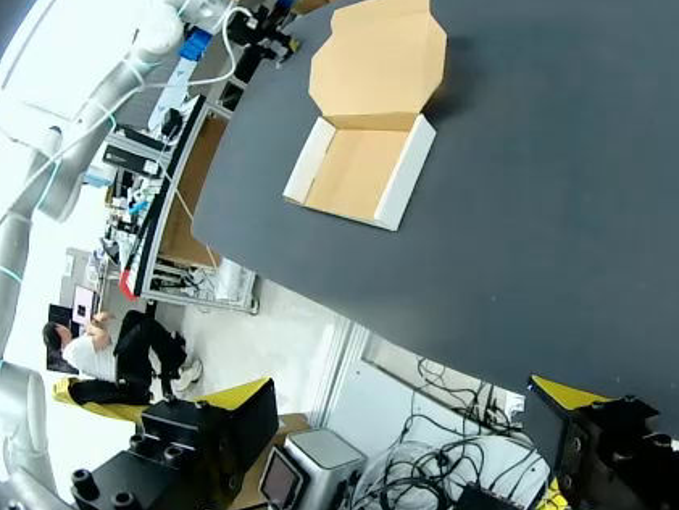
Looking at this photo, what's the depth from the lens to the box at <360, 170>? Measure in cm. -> 47.0 cm
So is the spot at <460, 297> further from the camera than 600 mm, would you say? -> no
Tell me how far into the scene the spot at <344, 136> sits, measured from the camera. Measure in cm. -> 51.7 cm
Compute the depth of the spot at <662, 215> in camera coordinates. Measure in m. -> 0.199 m
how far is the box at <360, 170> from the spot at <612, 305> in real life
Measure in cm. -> 36.1 cm
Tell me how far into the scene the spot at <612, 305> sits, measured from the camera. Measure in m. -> 0.221 m
